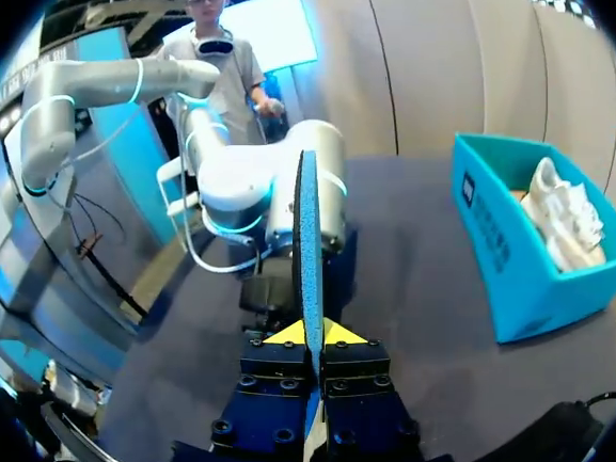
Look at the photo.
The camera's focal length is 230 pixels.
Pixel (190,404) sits 22.3 centimeters from the camera.
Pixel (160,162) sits 206.4 centimeters from the camera.
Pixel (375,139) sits 161.9 centimeters from the camera.
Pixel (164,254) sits 206.4 centimeters from the camera.
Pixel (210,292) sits 39.6 centimeters from the camera.
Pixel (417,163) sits 58.3 centimeters from the camera.
